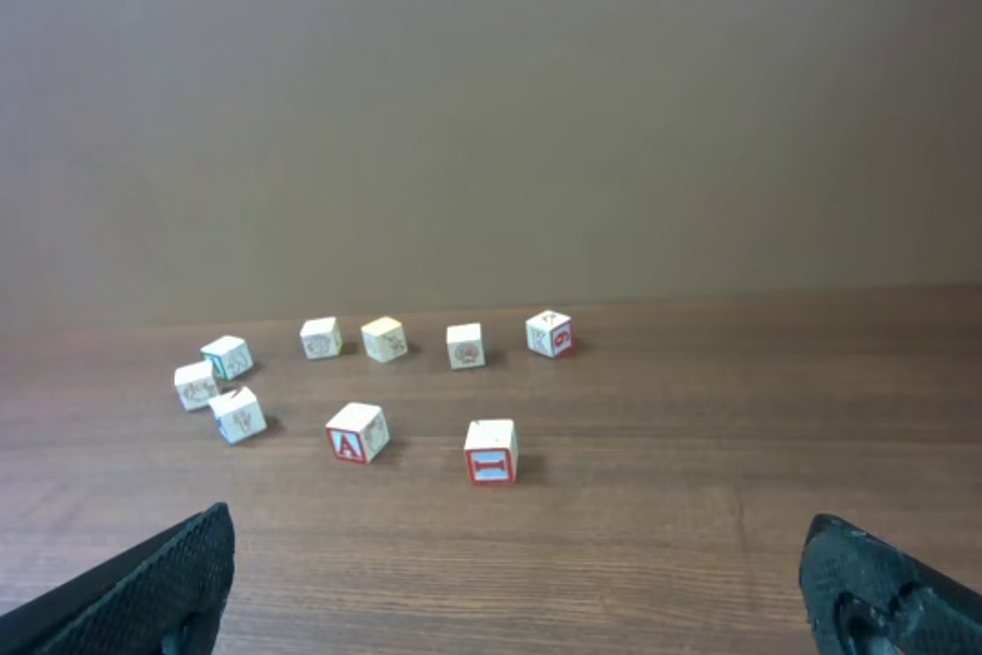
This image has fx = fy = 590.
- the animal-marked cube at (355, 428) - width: 4.0 cm
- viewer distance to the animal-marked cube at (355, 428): 40.7 cm
